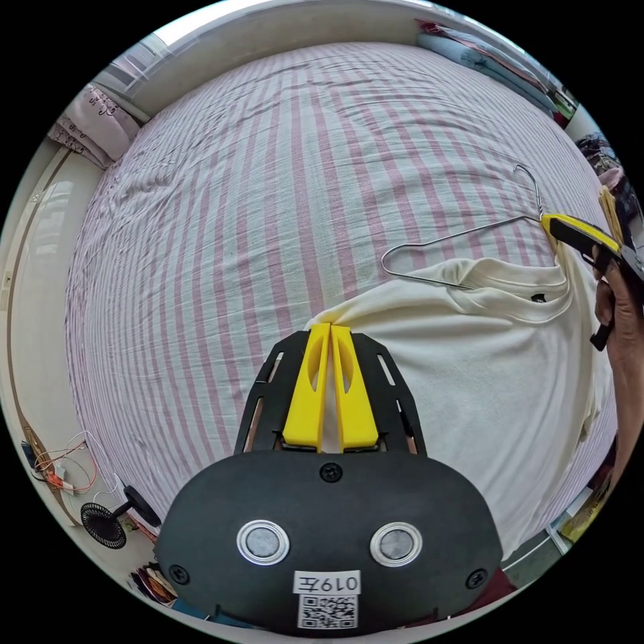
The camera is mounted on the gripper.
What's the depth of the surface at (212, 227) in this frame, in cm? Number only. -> 22.2
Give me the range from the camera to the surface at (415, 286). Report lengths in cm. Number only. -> 17.9
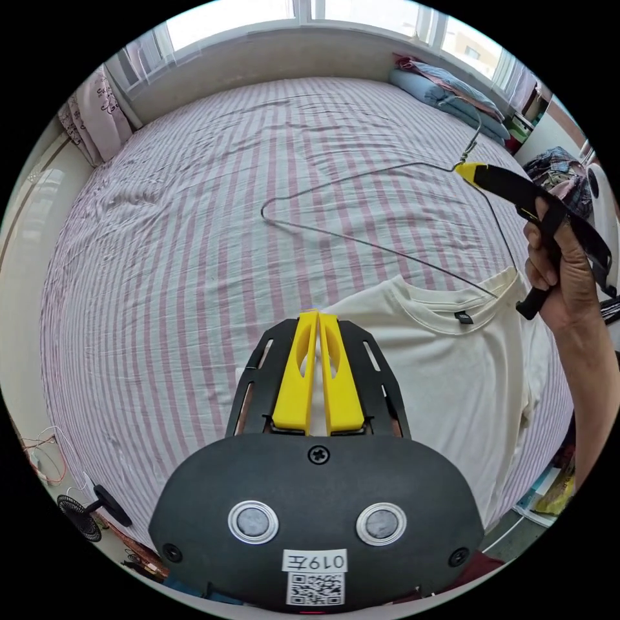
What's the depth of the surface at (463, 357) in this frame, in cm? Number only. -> 23.0
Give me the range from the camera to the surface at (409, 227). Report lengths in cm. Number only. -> 27.3
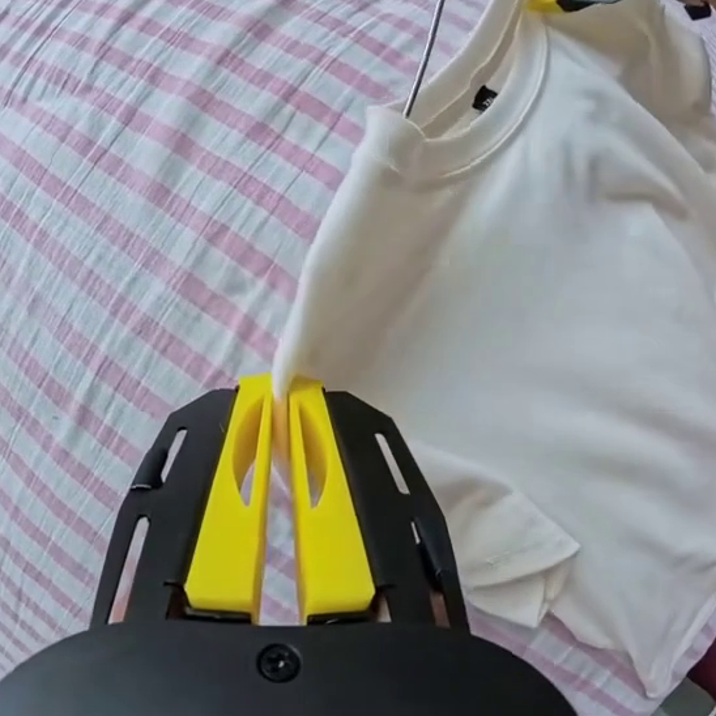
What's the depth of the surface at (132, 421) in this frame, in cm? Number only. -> 21.7
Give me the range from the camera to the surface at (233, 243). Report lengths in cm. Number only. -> 23.0
